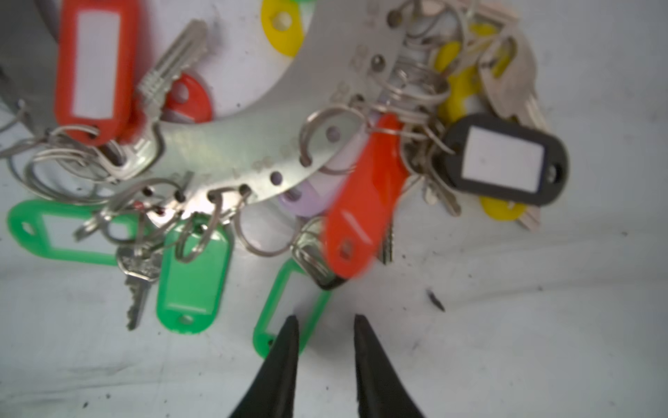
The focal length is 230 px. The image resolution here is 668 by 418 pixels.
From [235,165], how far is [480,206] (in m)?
0.090

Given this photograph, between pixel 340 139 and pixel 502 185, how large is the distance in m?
0.052

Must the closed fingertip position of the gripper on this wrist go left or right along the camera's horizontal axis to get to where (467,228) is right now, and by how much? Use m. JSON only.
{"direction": "right", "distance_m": 0.056}

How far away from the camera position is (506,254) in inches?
3.63

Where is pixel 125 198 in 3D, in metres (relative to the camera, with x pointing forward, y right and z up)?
(0.080, -0.069, 0.000)

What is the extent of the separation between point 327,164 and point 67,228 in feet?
0.336

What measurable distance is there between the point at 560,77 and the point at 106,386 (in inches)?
8.50

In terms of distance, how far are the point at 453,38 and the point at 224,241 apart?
0.331ft

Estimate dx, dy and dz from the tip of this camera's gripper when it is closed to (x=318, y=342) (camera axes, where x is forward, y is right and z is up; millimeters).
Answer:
(6, -2, -8)

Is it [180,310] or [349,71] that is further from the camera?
[180,310]

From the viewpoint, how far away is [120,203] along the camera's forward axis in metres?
0.081

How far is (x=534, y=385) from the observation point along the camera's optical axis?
0.106 meters

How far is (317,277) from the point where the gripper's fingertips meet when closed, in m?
0.024

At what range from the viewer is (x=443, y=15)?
7.4 cm

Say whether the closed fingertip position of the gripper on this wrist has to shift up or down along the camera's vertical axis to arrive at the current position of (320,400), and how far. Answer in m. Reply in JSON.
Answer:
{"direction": "down", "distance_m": 0.037}

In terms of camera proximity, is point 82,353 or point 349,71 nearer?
point 349,71

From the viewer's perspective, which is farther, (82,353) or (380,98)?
(82,353)

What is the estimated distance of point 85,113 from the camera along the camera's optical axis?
70mm

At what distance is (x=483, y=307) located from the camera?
3.82 inches

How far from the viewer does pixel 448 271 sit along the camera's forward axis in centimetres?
9.4

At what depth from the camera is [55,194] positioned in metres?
0.086

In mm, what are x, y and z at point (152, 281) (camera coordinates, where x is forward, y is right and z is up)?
(93, -69, -32)

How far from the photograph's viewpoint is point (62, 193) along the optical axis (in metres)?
0.087

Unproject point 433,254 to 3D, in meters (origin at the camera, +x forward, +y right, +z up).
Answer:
(0.092, 0.043, -0.021)
